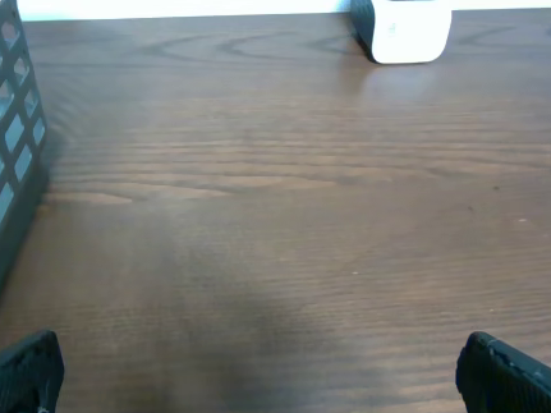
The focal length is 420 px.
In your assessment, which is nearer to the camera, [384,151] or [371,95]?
[384,151]

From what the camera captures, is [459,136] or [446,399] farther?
[459,136]

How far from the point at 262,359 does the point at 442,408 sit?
9.7cm

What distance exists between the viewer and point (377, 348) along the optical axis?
0.24 m

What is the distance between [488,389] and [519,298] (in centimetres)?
21.5

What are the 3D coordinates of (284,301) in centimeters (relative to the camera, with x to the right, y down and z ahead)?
(0.5, 5.8, 25.6)

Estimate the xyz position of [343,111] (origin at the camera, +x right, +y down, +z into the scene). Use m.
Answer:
(0.065, -0.091, 0.403)

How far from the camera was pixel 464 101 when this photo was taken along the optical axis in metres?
0.43

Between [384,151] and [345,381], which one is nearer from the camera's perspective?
[345,381]

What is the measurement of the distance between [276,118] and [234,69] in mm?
99

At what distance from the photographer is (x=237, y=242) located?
11.20 inches

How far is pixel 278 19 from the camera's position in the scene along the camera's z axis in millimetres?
546

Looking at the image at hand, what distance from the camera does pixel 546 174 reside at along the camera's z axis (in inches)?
14.00

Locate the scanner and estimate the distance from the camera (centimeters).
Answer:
[400,14], 43.6 centimeters

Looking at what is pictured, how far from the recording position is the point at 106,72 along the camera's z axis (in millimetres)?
430

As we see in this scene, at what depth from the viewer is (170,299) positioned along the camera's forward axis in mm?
250

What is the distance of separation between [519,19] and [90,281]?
64.3cm

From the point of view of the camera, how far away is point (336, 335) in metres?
0.24
